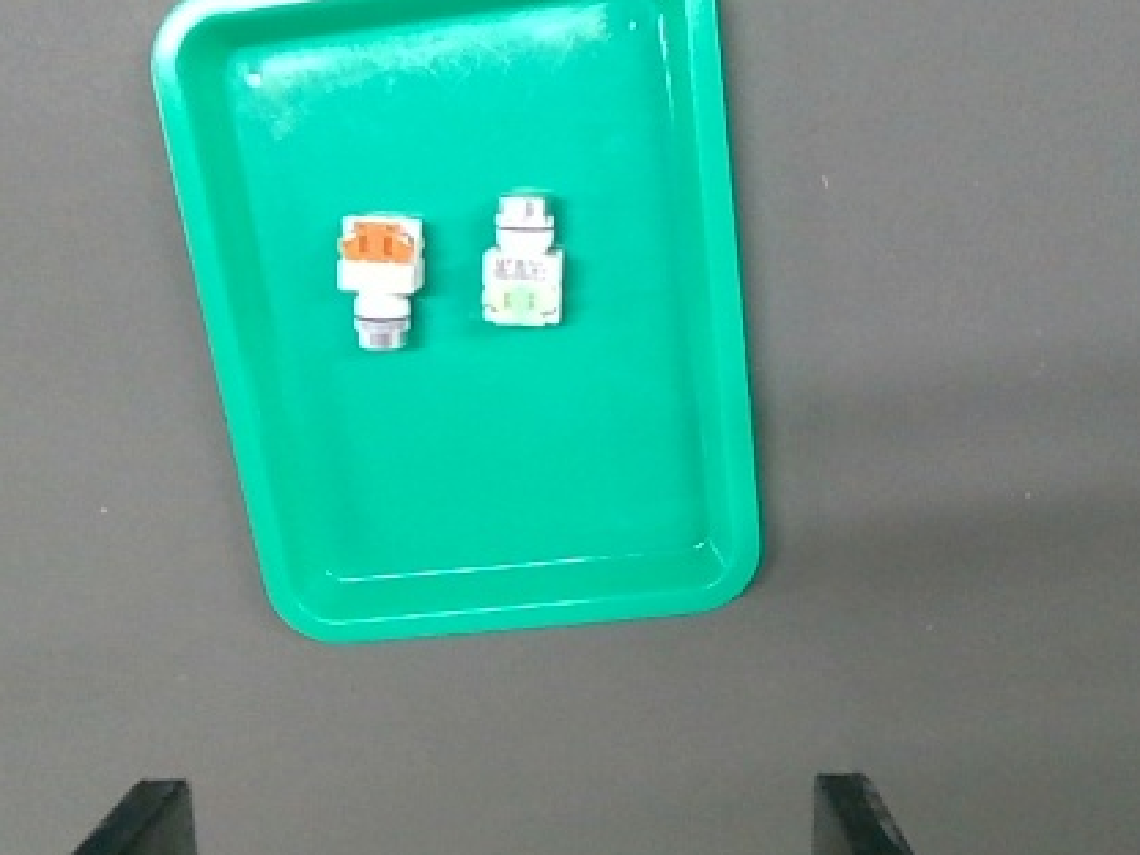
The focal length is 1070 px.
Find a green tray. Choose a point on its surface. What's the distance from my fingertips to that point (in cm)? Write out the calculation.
Where the fingertips would meet: pixel (508, 848), depth: about 16.4 cm
Green tray: pixel (478, 478), depth: about 57.2 cm
Ahead = object depth - fingertip depth = 57.2 - 16.4 = 40.8 cm
Right of the fingertips: about -4.2 cm
Down from the fingertips: about -4.6 cm
Distance = sqrt(ahead^2 + right^2 + down^2) = sqrt(40.8^2 + (-4.2)^2 + (-4.6)^2) = 41.3 cm
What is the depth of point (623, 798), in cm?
62.3
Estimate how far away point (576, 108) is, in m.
0.52
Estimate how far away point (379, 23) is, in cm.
50.8
